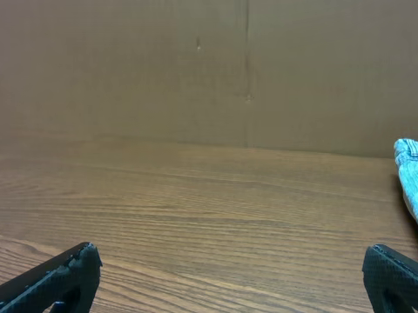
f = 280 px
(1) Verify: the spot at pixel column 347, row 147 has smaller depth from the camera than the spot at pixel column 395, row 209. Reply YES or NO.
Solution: NO.
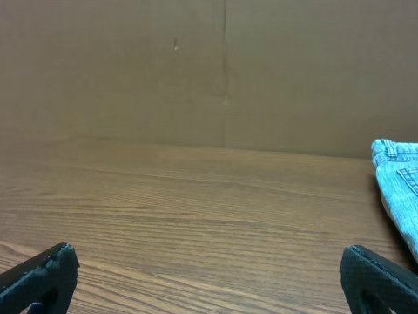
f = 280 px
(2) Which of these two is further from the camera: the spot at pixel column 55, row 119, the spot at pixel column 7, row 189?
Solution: spot at pixel column 55, row 119
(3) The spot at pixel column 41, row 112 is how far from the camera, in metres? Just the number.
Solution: 0.728
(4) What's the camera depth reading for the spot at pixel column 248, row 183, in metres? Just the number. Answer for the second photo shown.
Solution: 0.502
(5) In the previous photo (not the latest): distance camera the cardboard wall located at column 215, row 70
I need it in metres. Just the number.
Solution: 0.583
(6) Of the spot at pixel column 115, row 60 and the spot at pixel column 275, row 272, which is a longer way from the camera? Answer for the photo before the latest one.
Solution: spot at pixel column 115, row 60
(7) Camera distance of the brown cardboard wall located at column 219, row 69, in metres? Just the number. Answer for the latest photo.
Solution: 0.568
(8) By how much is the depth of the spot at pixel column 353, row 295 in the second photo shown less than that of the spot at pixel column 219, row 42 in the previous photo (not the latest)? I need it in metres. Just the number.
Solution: 0.463
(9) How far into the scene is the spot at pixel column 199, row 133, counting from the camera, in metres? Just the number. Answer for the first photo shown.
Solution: 0.666
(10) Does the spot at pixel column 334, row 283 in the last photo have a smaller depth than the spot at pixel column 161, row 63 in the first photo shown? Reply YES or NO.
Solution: YES.
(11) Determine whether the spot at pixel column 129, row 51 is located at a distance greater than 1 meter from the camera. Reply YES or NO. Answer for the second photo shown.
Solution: NO.
